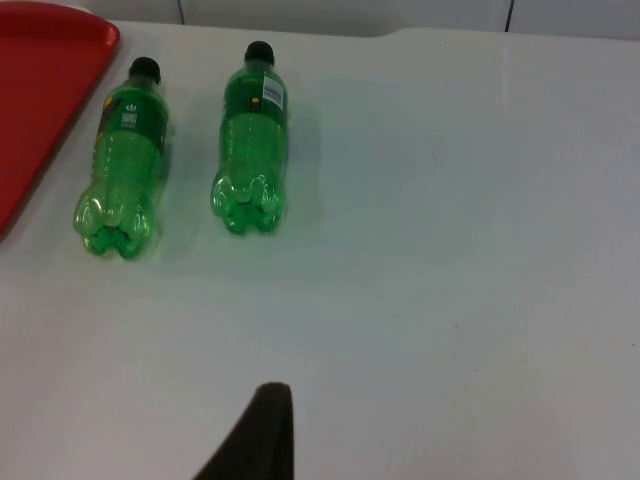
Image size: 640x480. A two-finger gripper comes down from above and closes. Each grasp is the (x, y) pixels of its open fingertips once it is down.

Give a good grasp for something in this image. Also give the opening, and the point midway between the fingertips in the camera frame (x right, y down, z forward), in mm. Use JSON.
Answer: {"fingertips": [[209, 145], [298, 145]], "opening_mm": 80, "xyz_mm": [-59, -102, 553]}

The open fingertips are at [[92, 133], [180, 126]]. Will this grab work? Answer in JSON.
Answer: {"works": true}

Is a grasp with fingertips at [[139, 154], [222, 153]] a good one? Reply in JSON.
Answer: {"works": false, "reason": "finger_hits_object"}

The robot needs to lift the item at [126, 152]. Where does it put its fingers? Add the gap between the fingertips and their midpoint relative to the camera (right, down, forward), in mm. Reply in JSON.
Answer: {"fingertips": [[93, 139], [176, 137]], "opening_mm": 75, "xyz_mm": [-168, -109, 561]}

